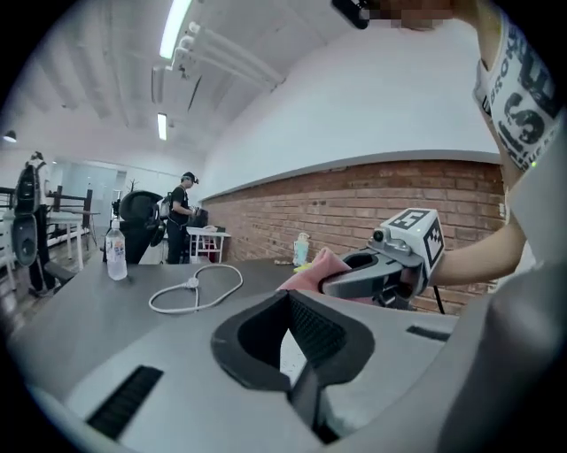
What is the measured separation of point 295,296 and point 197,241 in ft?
6.637

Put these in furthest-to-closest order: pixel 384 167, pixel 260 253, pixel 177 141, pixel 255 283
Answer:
pixel 177 141, pixel 260 253, pixel 384 167, pixel 255 283

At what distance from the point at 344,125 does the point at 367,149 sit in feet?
0.823

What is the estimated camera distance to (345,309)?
2.71 inches

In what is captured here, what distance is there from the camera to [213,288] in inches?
17.37

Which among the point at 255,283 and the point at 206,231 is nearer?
the point at 255,283

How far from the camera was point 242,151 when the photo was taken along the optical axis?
1.760 meters

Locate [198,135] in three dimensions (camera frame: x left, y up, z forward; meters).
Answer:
(2.546, 2.628, 3.106)

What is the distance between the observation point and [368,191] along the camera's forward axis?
70.3cm

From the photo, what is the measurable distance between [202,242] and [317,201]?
5.832ft

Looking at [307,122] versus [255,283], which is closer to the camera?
[255,283]

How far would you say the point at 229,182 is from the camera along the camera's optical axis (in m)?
1.987

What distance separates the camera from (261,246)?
1403mm

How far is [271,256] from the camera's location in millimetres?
1274

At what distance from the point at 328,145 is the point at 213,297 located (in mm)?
984

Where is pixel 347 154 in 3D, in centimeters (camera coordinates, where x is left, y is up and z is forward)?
(-35.3, 39.7, 66.1)

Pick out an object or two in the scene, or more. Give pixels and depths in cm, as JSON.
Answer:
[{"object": "cloth", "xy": [314, 268], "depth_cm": 14.5}]

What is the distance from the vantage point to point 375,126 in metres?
0.541
